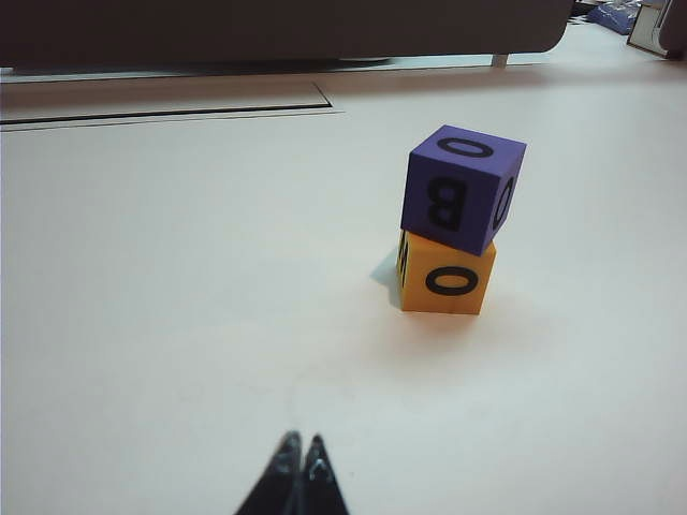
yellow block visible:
yes
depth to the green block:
green block not visible
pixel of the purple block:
(463,188)
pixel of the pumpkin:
can't see any pumpkin
